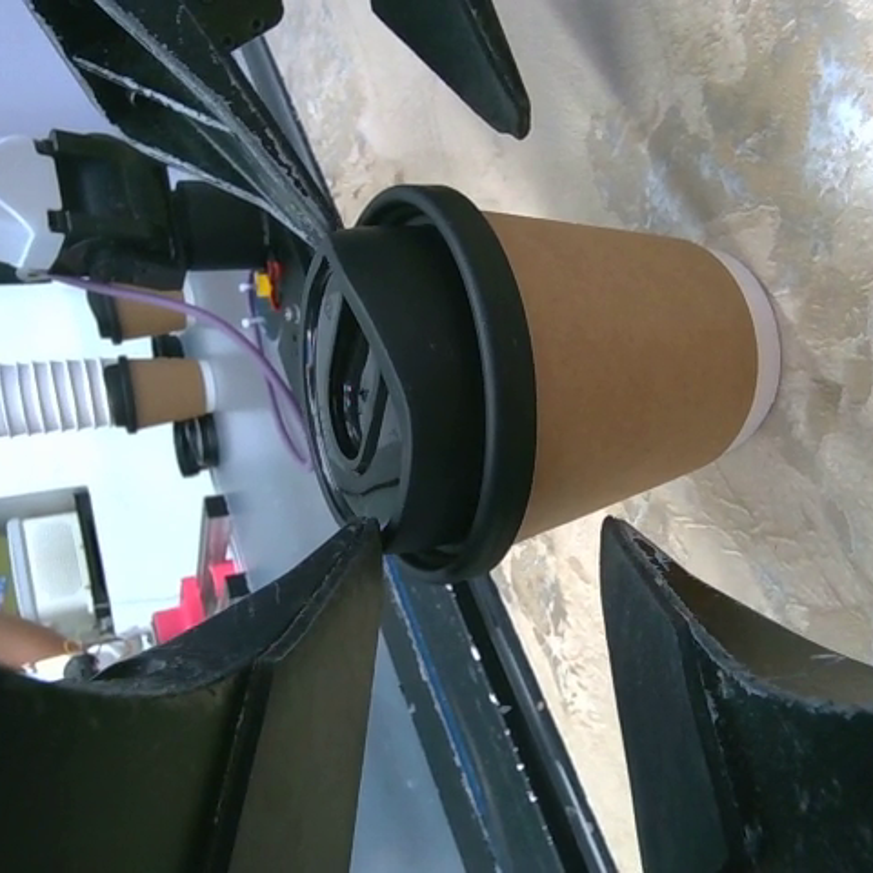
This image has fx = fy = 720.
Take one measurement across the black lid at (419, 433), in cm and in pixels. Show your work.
Physical size ≈ 7.9 cm
Edge pixels: (419, 188), (419, 568)
Size in pixels = 568 − 188 = 380 px
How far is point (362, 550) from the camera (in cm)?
12.1
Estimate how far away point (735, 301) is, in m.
0.176
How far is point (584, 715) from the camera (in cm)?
29.2
